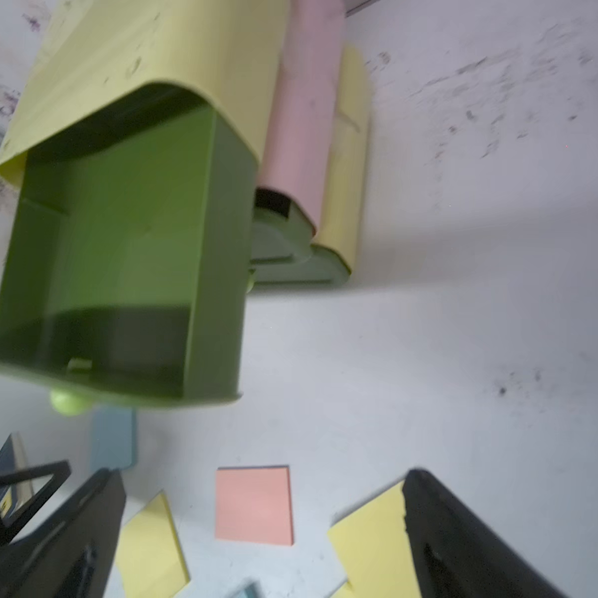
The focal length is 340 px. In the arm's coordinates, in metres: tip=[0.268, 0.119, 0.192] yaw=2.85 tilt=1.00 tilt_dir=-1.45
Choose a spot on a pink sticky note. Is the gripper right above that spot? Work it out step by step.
Pink sticky note: pixel (253, 493)
Spot straight below the gripper: (394, 469)
Gap right in the image ≈ -0.120 m
Gap up in the image ≈ -0.020 m
Image right, in the arm's axes = (cos(yaw), sin(yaw)) = (cos(2.85), sin(2.85)) = (-0.958, 0.287)
Image up, in the arm's axes = (-sin(yaw), cos(yaw)) = (-0.287, -0.958)
Move = gap right × image right + gap up × image up = -0.120 × (-0.958, 0.287) + (-0.020) × (-0.287, -0.958) = (0.121, -0.015) m
Goal = tip + move = (0.268, 0.119) + (0.121, -0.015) = (0.389, 0.104) m
Length of the move = √(0.121² + (-0.015)²) = 0.122 m
Lined up (within 0.02 m)? 0.122 ≥ 0.02, so no
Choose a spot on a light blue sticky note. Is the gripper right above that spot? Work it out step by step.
Light blue sticky note: pixel (113, 420)
Spot straight below the gripper: (394, 469)
Gap right in the image ≈ -0.326 m
Gap up in the image ≈ 0.044 m
Image right, in the arm's axes = (cos(yaw), sin(yaw)) = (cos(2.85), sin(2.85)) = (-0.958, 0.287)
Image up, in the arm's axes = (-sin(yaw), cos(yaw)) = (-0.287, -0.958)
Move = gap right × image right + gap up × image up = -0.326 × (-0.958, 0.287) + 0.044 × (-0.287, -0.958) = (0.300, -0.136) m
Goal = tip + move = (0.268, 0.119) + (0.300, -0.136) = (0.568, -0.017) m
Length of the move = √(0.300² + (-0.136)²) = 0.329 m
Lined up (within 0.02 m)? 0.329 ≥ 0.02, so no
